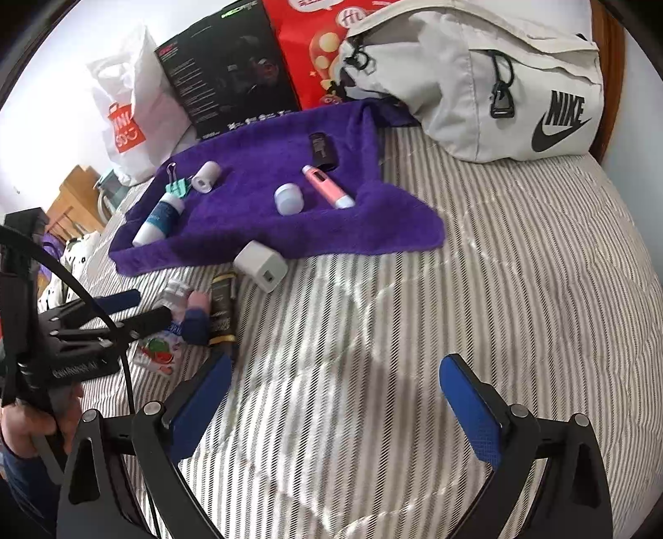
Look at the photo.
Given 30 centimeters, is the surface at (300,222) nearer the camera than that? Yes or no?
Yes

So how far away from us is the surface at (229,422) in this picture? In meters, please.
Close to 0.14 meters.

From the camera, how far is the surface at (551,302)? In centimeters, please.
The camera is 13 centimeters from the surface at (551,302).

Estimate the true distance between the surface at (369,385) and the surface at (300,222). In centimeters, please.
Roughly 12 centimeters.

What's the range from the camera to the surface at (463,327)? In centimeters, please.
The camera is 14 centimeters from the surface at (463,327).

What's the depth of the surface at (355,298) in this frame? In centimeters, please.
Roughly 17 centimeters.

